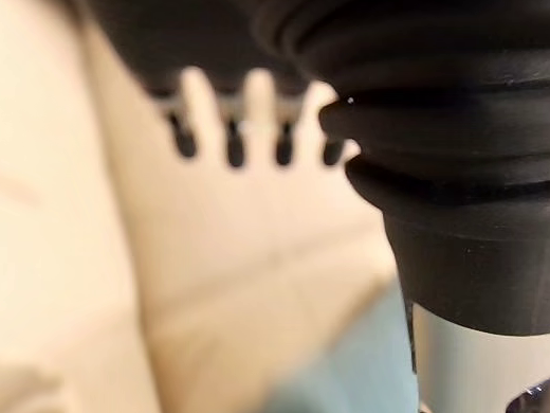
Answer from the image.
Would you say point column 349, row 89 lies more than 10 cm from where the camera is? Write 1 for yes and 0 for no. 0
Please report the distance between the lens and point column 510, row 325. ~7.1 cm.
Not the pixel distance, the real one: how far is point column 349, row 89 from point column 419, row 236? ~3.4 cm.
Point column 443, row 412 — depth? ~9.3 cm.
